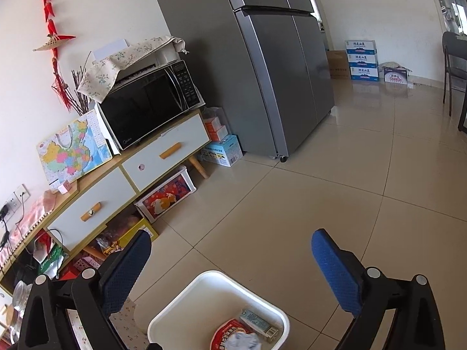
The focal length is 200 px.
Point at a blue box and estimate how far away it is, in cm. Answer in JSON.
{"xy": [226, 152], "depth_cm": 116.3}
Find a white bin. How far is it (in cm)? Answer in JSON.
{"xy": [184, 327], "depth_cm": 35.6}
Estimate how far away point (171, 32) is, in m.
0.954
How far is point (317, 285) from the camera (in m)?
0.502
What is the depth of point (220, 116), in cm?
113.1
